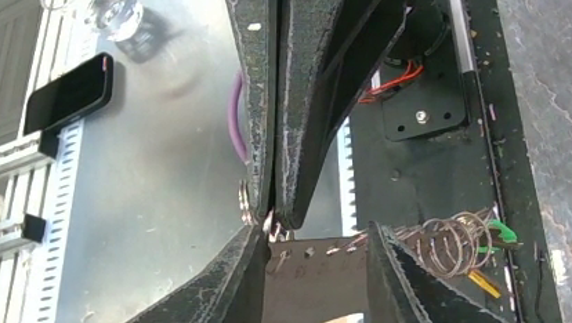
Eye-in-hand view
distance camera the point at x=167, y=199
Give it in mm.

Approximately 616 millimeters

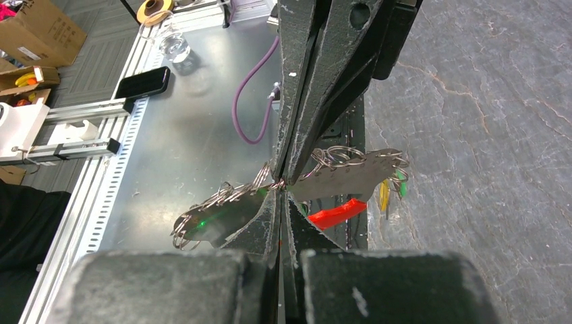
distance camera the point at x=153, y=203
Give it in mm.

Approximately 558 millimeters

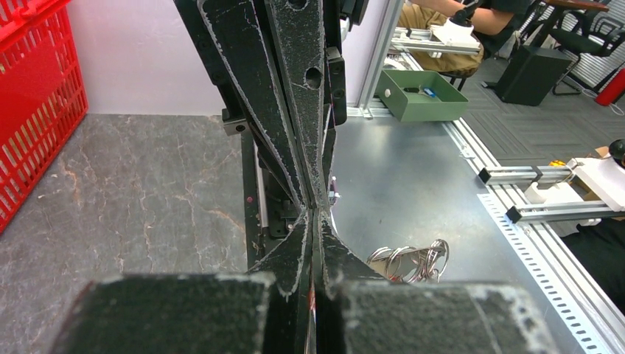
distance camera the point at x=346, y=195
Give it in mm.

Approximately 627 millimeters

